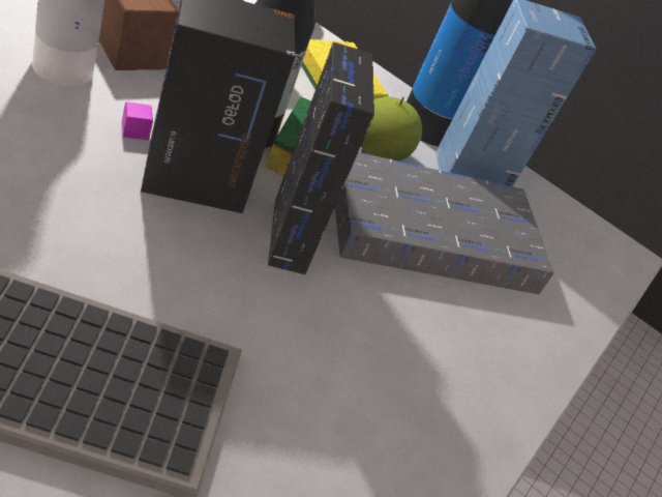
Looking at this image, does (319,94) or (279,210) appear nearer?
(319,94)

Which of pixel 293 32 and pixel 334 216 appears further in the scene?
pixel 334 216

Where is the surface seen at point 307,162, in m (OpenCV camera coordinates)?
(-0.018, -0.068, 0.660)

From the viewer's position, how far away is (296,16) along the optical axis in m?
0.758

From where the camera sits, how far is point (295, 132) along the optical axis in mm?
832

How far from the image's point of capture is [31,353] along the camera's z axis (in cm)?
57.9

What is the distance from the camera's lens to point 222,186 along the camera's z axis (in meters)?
0.753

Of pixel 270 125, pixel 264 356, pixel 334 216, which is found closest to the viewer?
pixel 264 356

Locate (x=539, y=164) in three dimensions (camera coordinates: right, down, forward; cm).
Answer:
(33.1, -13.4, 132.3)

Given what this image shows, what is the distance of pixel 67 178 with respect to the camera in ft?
2.418

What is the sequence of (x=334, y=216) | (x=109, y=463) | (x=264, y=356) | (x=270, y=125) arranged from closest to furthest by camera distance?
(x=109, y=463) < (x=264, y=356) < (x=270, y=125) < (x=334, y=216)

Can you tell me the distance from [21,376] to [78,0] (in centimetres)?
37.5

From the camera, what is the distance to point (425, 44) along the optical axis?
4.429 ft

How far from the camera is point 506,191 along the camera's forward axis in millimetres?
886

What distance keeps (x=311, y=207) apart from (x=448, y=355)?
7.04 inches

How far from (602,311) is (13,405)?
57.0 centimetres

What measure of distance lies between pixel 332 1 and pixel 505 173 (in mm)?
646

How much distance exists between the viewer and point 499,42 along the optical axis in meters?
0.840

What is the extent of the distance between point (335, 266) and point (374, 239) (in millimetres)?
44

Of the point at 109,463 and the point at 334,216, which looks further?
the point at 334,216

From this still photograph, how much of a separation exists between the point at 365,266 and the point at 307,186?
13.3 cm

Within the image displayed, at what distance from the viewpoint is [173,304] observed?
67.3 cm

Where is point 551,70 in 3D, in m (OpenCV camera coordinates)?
(0.215, -0.173, 0.814)
